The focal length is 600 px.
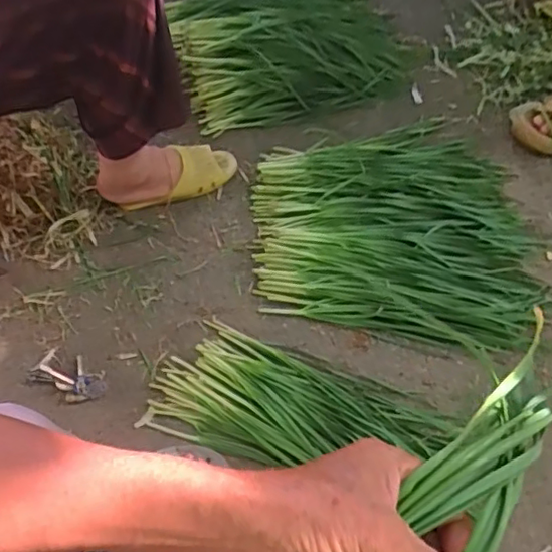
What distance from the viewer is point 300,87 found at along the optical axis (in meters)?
1.243

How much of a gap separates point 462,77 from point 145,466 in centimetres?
123.9

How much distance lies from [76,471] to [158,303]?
696mm

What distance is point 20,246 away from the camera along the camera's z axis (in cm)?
99.7

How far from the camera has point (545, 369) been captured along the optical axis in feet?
3.319

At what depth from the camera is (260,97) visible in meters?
1.229

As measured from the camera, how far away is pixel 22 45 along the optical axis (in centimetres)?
68.0

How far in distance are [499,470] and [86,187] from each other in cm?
89.7

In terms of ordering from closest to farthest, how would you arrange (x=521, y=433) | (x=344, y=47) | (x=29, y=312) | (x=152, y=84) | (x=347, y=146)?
(x=521, y=433) < (x=152, y=84) < (x=29, y=312) < (x=347, y=146) < (x=344, y=47)

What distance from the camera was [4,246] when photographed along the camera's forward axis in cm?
100.0

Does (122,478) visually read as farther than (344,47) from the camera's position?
No

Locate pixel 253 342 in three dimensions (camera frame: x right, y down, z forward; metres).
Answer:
(-0.040, 0.111, 0.965)

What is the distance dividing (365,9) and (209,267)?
70.2 cm

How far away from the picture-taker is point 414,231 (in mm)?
1106

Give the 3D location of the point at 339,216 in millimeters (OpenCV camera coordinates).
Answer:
(101, -95, 1099)

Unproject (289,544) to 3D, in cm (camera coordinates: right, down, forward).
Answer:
(0.6, 13.5, 28.8)

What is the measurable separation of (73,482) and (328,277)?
2.493 feet

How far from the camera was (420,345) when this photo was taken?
1015mm

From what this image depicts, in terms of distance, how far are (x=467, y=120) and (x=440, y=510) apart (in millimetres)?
1098

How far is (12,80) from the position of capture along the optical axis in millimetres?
708

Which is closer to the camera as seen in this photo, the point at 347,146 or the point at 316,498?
the point at 316,498

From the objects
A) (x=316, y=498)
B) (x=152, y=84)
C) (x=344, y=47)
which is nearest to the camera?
(x=316, y=498)

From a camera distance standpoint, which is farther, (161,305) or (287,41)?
(287,41)
